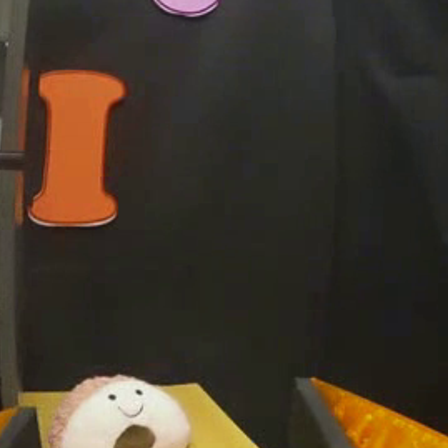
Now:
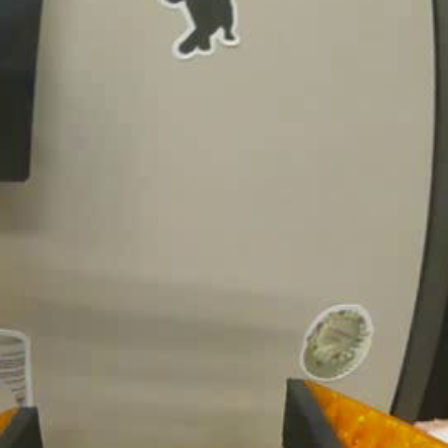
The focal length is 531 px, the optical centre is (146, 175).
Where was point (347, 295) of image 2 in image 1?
out of view
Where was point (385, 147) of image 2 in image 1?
out of view
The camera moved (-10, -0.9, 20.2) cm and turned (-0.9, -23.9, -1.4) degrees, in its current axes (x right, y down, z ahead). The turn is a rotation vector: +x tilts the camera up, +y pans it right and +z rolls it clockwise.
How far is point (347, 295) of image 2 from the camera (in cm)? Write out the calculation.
In image 1: out of view, so can't triangulate
Depth: about 26.9 cm
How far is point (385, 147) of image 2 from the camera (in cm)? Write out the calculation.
In image 1: out of view, so can't triangulate
Depth: about 26.6 cm
